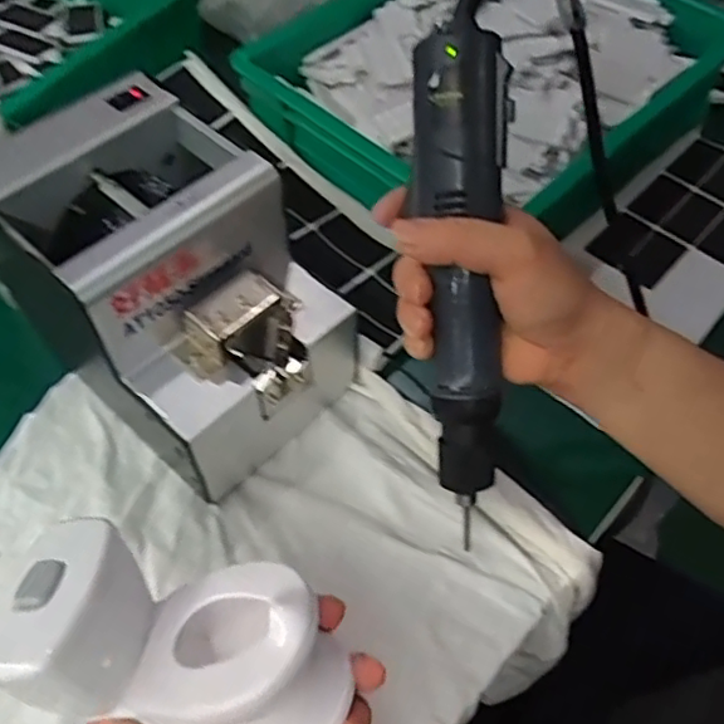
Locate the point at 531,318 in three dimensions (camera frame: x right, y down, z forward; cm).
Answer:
(8.3, -2.1, 34.7)

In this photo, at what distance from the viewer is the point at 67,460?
1.435 ft

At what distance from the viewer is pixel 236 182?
0.374 metres

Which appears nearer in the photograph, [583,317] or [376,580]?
[583,317]

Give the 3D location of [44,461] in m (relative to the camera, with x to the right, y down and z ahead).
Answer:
(-0.193, 0.061, 0.436)

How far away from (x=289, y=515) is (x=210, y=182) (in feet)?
0.629

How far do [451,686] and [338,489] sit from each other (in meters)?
0.130

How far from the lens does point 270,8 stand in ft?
2.162

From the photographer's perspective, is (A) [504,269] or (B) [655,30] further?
(B) [655,30]

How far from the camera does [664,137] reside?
0.590 meters

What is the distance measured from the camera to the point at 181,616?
0.274 meters

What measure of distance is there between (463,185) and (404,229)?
0.035m

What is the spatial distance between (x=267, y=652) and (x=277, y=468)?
0.648 ft

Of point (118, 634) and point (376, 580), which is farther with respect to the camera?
point (376, 580)

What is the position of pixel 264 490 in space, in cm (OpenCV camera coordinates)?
(-5.9, 7.8, 42.8)

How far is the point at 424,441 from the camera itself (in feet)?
1.444

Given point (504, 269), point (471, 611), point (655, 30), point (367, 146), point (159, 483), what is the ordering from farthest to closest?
point (655, 30), point (367, 146), point (159, 483), point (471, 611), point (504, 269)

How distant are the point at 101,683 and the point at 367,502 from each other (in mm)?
204

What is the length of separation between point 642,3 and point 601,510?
1.385 feet

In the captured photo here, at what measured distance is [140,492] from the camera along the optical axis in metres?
0.426

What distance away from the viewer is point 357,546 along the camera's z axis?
40.4cm

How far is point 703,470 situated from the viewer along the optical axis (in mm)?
361

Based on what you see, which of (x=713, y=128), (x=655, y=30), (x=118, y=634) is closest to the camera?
(x=118, y=634)
